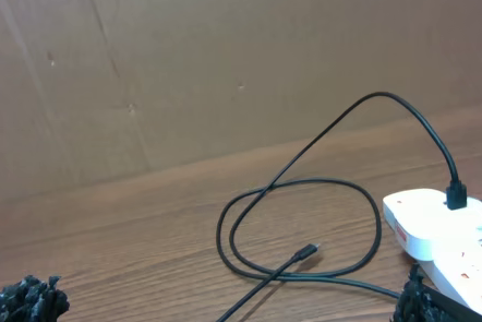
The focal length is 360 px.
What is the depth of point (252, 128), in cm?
62.0
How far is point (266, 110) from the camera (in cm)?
60.8
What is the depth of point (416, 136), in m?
0.53
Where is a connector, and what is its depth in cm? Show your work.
Pixel: (457, 189)
Opposite edges: (456, 181), (456, 209)
Size in pixels = 209 - 181 = 28 px
Physical size ≈ 2.3 cm
Distance = focal length × physical size / size in pixels = 360 × 2.3 / 28 = 29.6 cm
